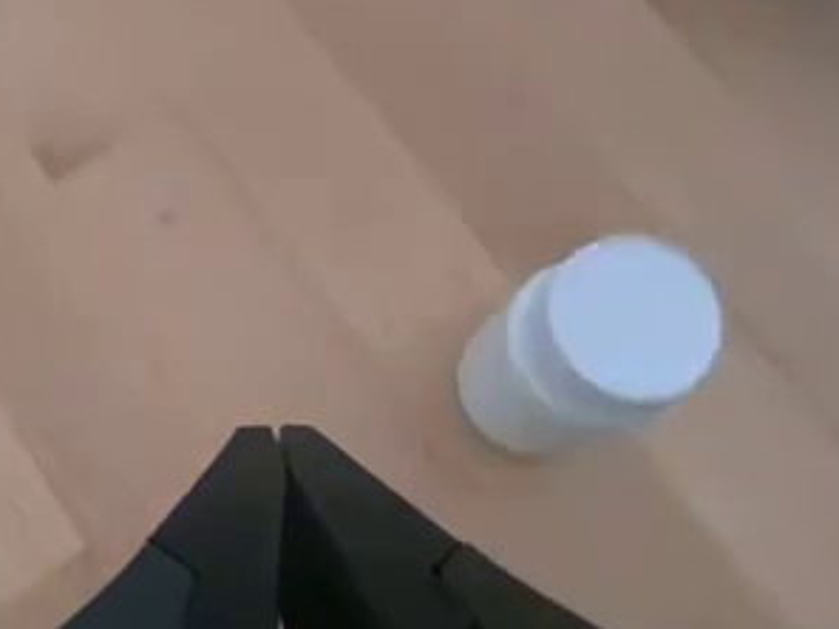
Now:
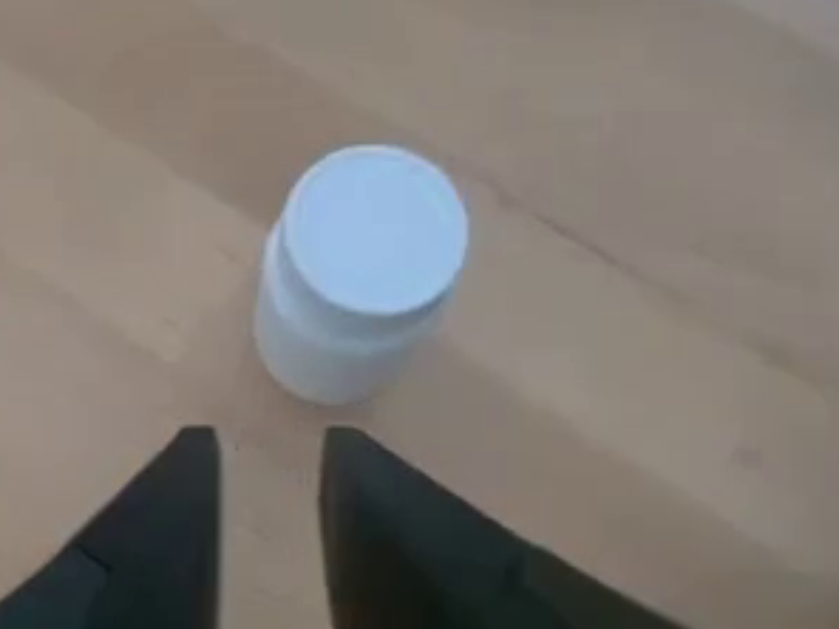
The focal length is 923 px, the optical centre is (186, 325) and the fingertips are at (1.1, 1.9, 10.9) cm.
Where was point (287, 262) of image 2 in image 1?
[542, 318]
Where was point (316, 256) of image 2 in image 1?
[572, 323]
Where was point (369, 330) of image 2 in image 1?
[599, 405]
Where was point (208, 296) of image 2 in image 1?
[429, 311]
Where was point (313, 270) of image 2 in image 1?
[565, 334]
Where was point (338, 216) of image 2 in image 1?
[603, 298]
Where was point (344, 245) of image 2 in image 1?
[600, 324]
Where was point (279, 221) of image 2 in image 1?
[544, 278]
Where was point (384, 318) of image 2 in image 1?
[616, 400]
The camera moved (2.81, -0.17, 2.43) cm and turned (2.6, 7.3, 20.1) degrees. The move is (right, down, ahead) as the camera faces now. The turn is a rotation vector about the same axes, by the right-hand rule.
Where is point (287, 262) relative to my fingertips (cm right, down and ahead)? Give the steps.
Match in image 1: (542, 318)
Lens distortion: small
With the camera's turn undone = (542, 318) rotated by (-2.6, -7.3, -20.1) degrees = (399, 261)
Disparity in x = 399 - 287 = 112 px
Pixels from centre = 399 - 186 = 213 px
Depth = (focal length * move right - pixels from centre * move ahead) / disparity = (923 * 2.81 - 213 * 2.43) / 112 = (2593.63 - 517.59) / 112 = 2076.04 / 112 = 18.5 cm
Right of the camera = (x - centre x) * depth / focal length = (287 - 186) * 18.5 / 923 = 2.0 cm
Down from the camera = (y - centre y) * depth / focal length = (262 - 325) * 18.5 / 923 = -1.3 cm
From the fingertips = (right, down, depth) - fingertips = (2.0, -1.3, 18.5) - (1.1, 1.9, 10.9) = (0.9, -3.2, 7.6) cm
Between the fingers? no
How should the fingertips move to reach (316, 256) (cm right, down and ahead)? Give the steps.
Match in image 1: (572, 323)
Lens distortion: small
With the camera's turn undone = (572, 323) rotated by (-2.6, -7.3, -20.1) degrees = (426, 256)
Disparity in x = 426 - 316 = 110 px
Pixels from centre = 426 - 186 = 240 px
Depth = (focal length * move right - pixels from centre * move ahead) / disparity = (923 * 2.81 - 240 * 2.43) / 110 = (2593.63 - 583.2) / 110 = 2010.43 / 110 = 18.3 cm
Right of the camera = (x - centre x) * depth / focal length = (316 - 186) * 18.3 / 923 = 2.6 cm
Down from the camera = (y - centre y) * depth / focal length = (256 - 325) * 18.3 / 923 = -1.4 cm
From the fingertips = (right, down, depth) - fingertips = (2.6, -1.4, 18.3) - (1.1, 1.9, 10.9) = (1.5, -3.3, 7.4) cm
Between the fingers? no
